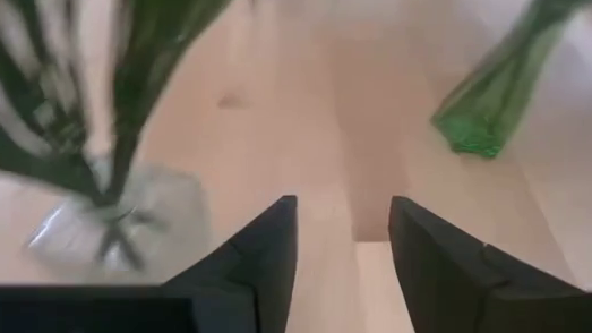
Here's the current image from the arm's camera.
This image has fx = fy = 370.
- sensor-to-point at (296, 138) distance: 11.1 inches.
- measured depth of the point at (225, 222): 9.2 inches.
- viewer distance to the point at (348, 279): 8.4 inches.
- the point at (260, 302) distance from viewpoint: 2.7 inches.
